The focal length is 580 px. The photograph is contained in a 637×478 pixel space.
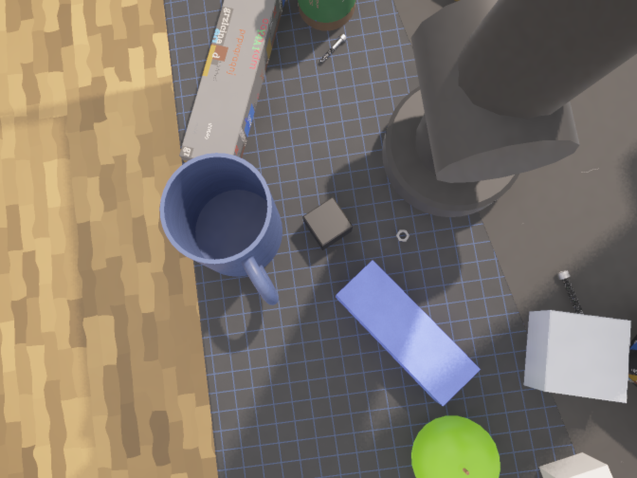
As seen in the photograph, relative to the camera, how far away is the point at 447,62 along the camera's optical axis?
1.185ft

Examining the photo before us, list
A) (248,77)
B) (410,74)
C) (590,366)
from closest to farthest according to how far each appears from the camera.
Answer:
(590,366) → (248,77) → (410,74)

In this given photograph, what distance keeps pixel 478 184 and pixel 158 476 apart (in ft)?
3.671

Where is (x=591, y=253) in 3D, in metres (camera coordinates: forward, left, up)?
(0.508, -0.231, -0.012)

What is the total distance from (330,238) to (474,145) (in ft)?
0.545

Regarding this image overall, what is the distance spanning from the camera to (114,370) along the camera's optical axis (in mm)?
1338

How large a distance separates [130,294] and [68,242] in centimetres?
20.2

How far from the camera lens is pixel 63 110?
1433 mm

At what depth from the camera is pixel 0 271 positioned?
1.374 m

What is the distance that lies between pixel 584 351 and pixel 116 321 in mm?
1135

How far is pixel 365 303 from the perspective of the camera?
0.469 meters

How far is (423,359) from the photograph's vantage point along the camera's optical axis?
1.516 feet

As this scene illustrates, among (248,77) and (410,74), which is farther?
(410,74)

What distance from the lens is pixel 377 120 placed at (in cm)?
52.8

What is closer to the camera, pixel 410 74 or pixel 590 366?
pixel 590 366

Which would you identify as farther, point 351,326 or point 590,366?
point 351,326

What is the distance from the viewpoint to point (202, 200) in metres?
0.499

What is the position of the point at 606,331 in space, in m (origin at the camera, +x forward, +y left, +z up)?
(0.452, -0.216, -0.070)

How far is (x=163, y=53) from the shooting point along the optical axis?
1.452 m

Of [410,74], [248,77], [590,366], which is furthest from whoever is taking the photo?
[410,74]

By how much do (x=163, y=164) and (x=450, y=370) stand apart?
3.614 ft

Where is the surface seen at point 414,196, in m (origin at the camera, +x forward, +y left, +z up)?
(0.485, -0.079, 0.035)

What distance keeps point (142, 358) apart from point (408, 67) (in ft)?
3.409
